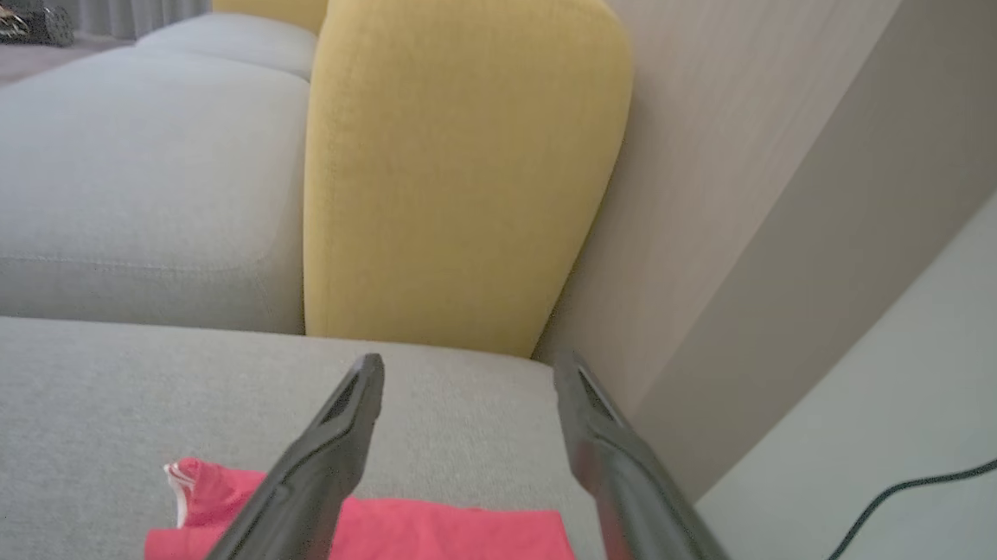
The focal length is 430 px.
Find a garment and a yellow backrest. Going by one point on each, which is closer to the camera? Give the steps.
Garment: at (421, 553), depth ~ 20.3 cm
Yellow backrest: at (471, 75), depth ~ 34.7 cm
Depths: 20.3 < 34.7
Answer: garment
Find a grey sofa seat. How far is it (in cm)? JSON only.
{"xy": [60, 404], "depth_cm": 25.1}
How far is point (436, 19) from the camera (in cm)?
32.6
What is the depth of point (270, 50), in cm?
146.7
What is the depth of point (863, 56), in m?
0.248
